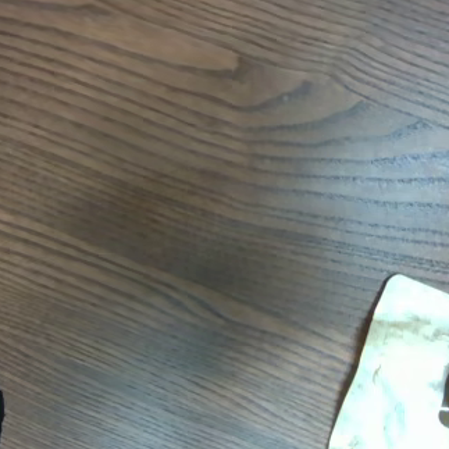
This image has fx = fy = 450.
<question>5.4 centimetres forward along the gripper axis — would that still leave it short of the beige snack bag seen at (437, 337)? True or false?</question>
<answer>True.</answer>
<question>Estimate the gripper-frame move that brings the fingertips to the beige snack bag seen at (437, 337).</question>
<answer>Right 0.109 metres / down 0.080 metres / forward 0.123 metres.</answer>
